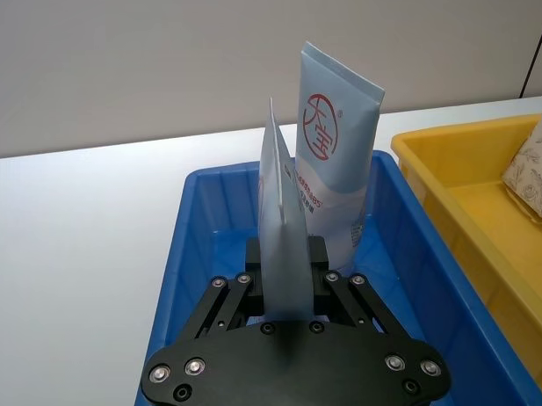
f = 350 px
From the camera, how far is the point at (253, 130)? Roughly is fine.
Maybe 47 cm.
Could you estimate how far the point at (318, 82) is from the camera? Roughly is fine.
About 20 cm from the camera.
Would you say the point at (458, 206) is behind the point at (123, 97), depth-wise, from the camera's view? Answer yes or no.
no
